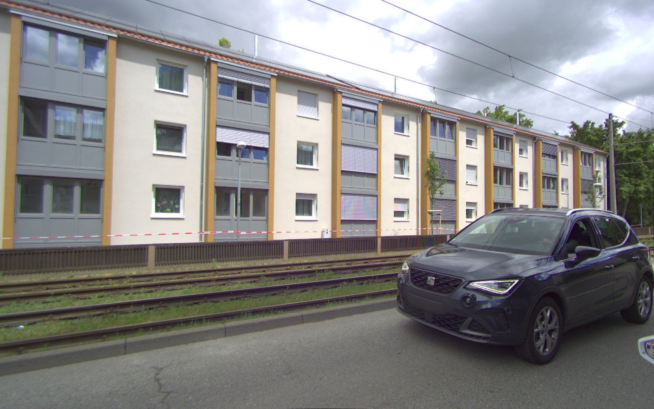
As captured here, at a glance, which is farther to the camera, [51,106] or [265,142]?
[265,142]

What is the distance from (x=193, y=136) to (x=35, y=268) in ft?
27.6

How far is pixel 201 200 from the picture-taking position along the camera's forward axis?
15257 mm

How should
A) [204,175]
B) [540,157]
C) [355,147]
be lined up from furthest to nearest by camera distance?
[540,157] > [355,147] > [204,175]

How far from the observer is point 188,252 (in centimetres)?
974

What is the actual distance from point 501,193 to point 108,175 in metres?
25.6

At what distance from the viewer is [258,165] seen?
1619 centimetres

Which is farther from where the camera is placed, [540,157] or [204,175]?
[540,157]

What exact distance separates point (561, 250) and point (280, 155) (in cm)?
1469

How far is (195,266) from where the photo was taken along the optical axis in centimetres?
957

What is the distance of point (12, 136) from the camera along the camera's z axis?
38.2 feet

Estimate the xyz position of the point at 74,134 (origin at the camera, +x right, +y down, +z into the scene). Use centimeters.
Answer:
(-958, -262, 1261)

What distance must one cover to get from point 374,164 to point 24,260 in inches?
619

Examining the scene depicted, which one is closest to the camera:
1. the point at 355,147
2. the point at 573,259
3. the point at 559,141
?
the point at 573,259

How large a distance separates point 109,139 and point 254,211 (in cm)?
716

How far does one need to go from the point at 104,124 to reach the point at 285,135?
25.6 ft

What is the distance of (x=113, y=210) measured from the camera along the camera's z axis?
13.5 m

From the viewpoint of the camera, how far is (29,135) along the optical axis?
39.2 ft

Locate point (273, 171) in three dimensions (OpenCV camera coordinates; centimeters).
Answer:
(-284, -174, 1700)

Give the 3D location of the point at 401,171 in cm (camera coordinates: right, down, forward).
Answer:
(472, -224, 2186)

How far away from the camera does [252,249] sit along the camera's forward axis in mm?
10736

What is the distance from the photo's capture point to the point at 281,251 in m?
11.2

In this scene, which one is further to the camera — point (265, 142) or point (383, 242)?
point (265, 142)
